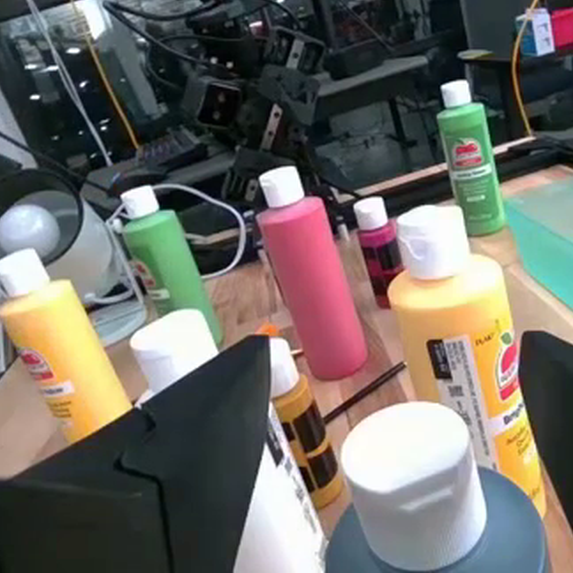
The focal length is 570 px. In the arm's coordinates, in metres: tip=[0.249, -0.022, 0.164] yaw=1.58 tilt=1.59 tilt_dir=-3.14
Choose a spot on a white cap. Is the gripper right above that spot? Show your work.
White cap: pixel (407, 464)
Spot straight below the gripper: (447, 489)
Gap right in the picture ≈ -0.007 m
Gap up in the picture ≈ 0.005 m
Picture right, in the arm's axes = (cos(yaw), sin(yaw)) = (cos(1.58), sin(1.58)) = (-0.009, 1.000)
Picture up, in the arm's axes = (-sin(yaw), cos(yaw)) = (-1.000, -0.009)
Move = gap right * picture right + gap up * picture up = -0.007 * (-0.009, 1.000) + 0.005 * (-1.000, -0.009) = (-0.005, -0.007) m
Target = tip + move = (0.249, -0.022) + (-0.005, -0.007) = (0.244, -0.029) m
Length of the move = sqrt((-0.005)^2 + (-0.007)^2) = 0.009 m
Lined up (within 0.02 m)? 0.009 < 0.02, so yes
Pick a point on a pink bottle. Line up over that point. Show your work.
Pink bottle: pixel (301, 252)
Spot straight below the gripper: (447, 489)
Gap right in the picture ≈ -0.066 m
Gap up in the picture ≈ 0.285 m
Picture right, in the arm's axes = (cos(yaw), sin(yaw)) = (cos(1.58), sin(1.58)) = (-0.009, 1.000)
Picture up, in the arm's axes = (-sin(yaw), cos(yaw)) = (-1.000, -0.009)
Move = gap right * picture right + gap up * picture up = -0.066 * (-0.009, 1.000) + 0.285 * (-1.000, -0.009) = (-0.284, -0.069) m
Target = tip + move = (0.249, -0.022) + (-0.284, -0.069) = (-0.035, -0.091) m
Length of the move = sqrt((-0.284)^2 + (-0.069)^2) = 0.292 m
Lined up to begin with (within 0.02 m)? 0.292 >= 0.02, so no
